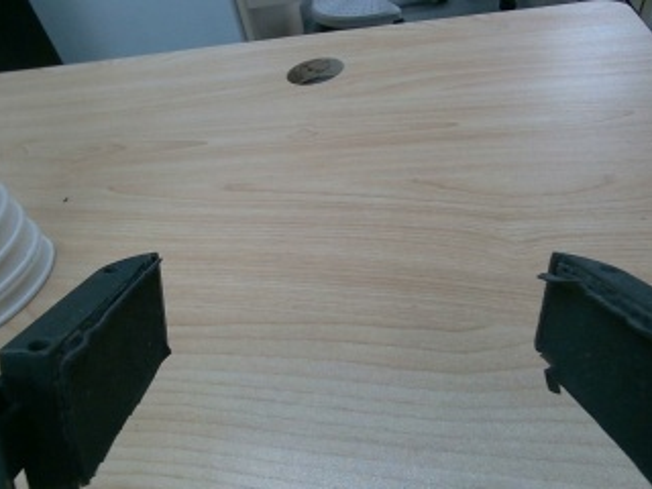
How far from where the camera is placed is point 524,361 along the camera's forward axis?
6.49 inches

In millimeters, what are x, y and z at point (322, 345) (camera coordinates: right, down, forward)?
(-1, 42, 184)

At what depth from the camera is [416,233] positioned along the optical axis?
0.718ft

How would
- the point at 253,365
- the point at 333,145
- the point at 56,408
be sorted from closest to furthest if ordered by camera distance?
the point at 56,408, the point at 253,365, the point at 333,145

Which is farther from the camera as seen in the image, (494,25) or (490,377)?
(494,25)

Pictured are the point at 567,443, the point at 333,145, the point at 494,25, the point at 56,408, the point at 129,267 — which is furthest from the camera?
the point at 494,25

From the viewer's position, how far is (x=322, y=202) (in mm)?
248

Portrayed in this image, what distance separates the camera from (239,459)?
0.157 meters

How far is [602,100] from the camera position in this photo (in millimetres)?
270

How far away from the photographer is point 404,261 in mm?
208

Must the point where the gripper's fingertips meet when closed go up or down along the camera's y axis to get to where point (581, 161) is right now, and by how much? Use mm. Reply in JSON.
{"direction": "up", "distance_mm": 52}

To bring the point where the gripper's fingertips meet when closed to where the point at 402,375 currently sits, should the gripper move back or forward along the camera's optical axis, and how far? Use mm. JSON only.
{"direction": "forward", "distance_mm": 56}

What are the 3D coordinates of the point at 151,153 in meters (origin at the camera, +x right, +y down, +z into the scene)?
(-0.129, -0.067, 0.323)

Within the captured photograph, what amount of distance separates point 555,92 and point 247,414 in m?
0.266

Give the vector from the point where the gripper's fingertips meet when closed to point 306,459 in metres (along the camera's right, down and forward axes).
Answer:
(-0.012, 0.066, 0.041)

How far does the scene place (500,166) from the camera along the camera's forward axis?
0.244 meters

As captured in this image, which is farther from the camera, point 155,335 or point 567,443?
point 567,443

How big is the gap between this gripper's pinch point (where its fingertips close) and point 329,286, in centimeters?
9.3

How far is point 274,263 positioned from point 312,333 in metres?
0.048

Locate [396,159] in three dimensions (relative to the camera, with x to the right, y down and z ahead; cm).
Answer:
(4.2, -5.0, 26.4)

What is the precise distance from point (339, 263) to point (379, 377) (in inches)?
2.47

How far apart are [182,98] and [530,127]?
0.911 feet

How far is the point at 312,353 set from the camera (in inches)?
7.17

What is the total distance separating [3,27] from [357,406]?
4.940 ft

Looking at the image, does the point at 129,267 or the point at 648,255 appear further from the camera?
the point at 648,255

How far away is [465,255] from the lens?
0.204 metres
